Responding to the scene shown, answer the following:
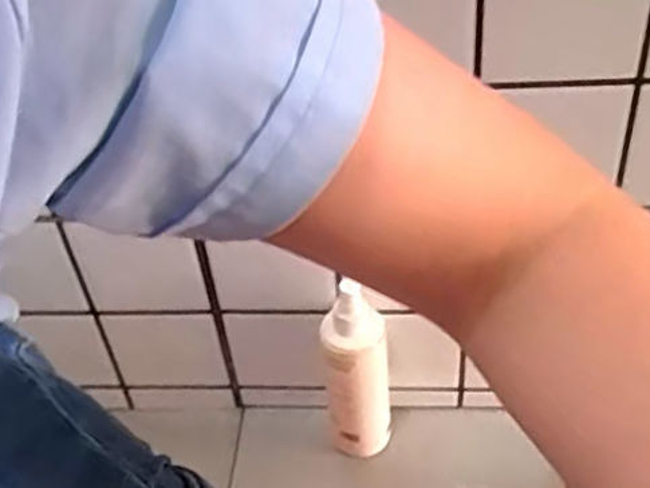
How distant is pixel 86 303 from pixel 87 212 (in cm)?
44.5

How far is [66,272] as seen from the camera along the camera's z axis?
62.6 centimetres

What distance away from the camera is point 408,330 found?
65.2cm

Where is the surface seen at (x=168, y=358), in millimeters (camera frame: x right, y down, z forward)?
(-133, 97, 678)

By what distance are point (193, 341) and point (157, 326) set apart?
32 mm

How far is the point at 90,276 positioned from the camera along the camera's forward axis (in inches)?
24.64

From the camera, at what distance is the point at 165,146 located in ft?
0.66

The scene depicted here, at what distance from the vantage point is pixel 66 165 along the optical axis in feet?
0.66

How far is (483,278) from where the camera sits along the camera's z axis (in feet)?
0.80

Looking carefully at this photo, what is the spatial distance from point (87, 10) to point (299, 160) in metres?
0.06

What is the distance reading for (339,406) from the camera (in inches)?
25.24

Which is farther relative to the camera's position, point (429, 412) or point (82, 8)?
point (429, 412)

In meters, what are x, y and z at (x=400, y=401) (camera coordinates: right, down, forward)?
(0.065, 0.137, 0.691)

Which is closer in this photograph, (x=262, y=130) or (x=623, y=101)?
(x=262, y=130)

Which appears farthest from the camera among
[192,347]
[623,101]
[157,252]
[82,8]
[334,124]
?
[192,347]

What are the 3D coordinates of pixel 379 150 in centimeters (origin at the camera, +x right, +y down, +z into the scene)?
(1.6, -2.7, 22.7)

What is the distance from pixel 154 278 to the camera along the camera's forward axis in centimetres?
62.3

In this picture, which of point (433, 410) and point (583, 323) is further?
point (433, 410)

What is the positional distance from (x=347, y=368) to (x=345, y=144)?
0.41 m

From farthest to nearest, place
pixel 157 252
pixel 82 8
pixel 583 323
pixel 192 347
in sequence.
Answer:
1. pixel 192 347
2. pixel 157 252
3. pixel 583 323
4. pixel 82 8

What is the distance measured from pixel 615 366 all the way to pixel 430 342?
432mm

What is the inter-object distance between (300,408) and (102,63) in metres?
0.55

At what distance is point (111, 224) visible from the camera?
0.755ft
